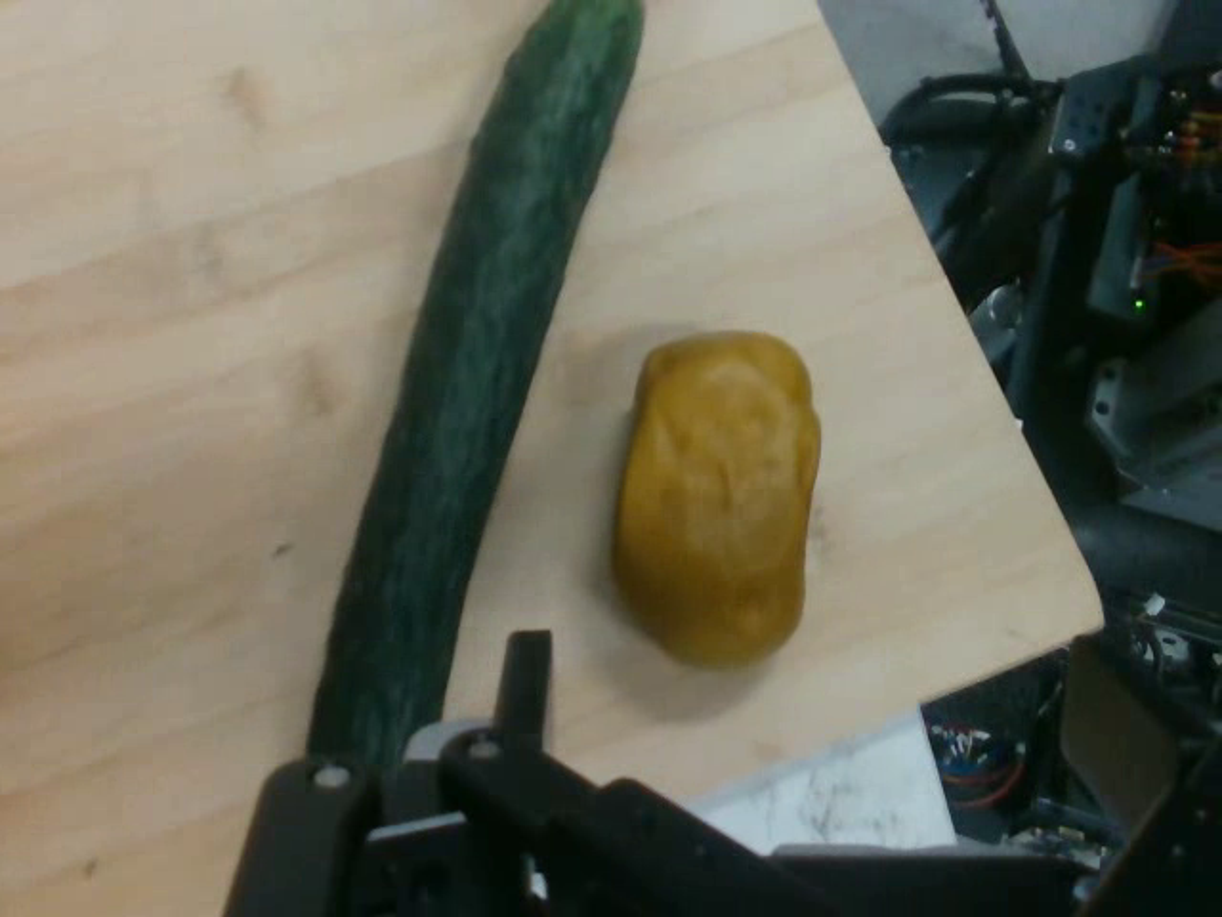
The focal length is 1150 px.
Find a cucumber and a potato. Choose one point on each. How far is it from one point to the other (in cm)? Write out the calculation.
Cucumber: pixel (478, 383), depth ≈ 31.8 cm
Potato: pixel (718, 493), depth ≈ 29.7 cm
Offset in the image plane ≈ 7.1 cm
Depth offset = 31.8 − 29.7 = 2.1 cm
Distance = √(offset in the image plane² + depth offset²) = √(7.1² + 2.1²) = 7.4 cm
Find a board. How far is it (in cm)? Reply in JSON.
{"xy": [153, 383], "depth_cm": 34.8}
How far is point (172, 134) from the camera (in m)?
0.368
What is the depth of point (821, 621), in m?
0.340
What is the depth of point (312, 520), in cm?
34.0
